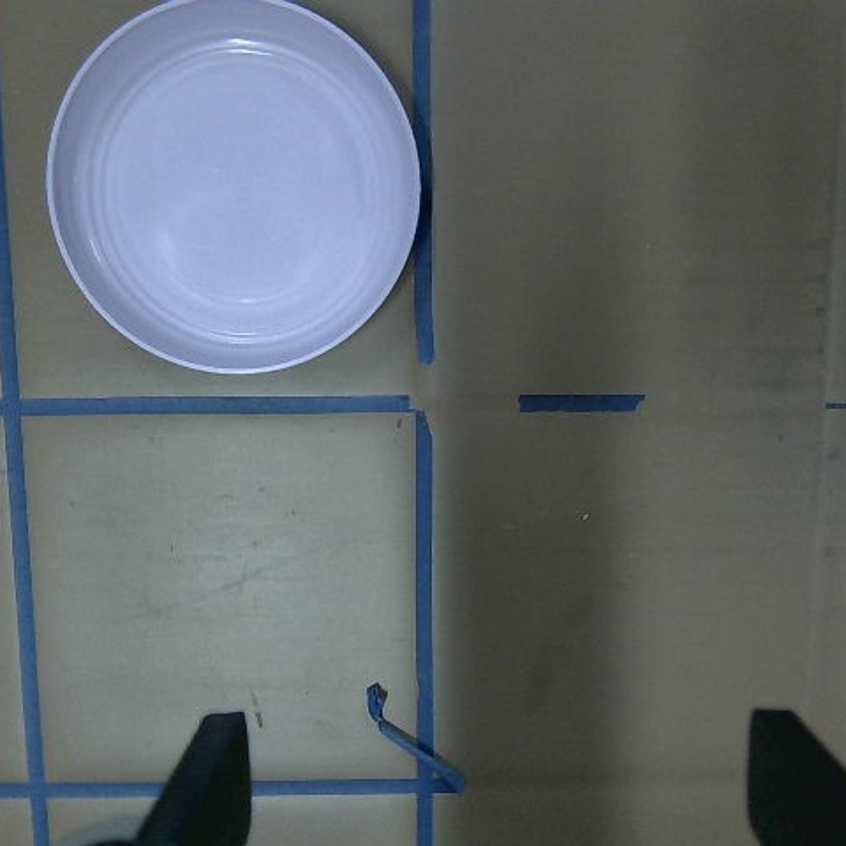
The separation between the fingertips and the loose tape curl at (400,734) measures 0.37 m.
